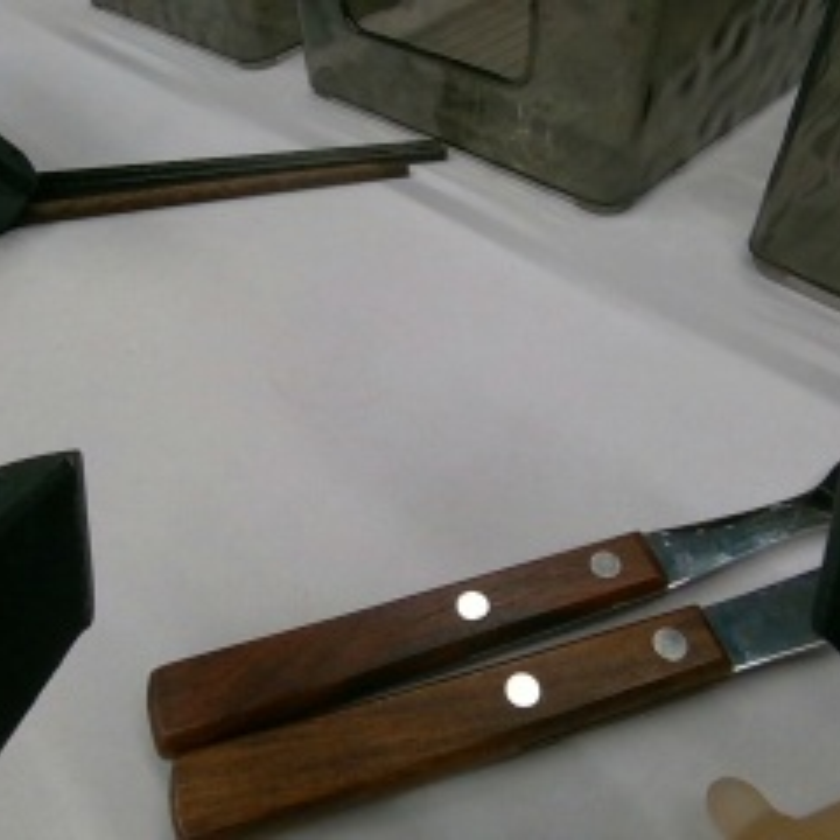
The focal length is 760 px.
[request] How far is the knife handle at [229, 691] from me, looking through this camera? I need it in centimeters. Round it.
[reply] 13 cm
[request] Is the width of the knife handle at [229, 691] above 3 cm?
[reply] no
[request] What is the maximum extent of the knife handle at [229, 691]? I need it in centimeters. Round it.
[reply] 10 cm
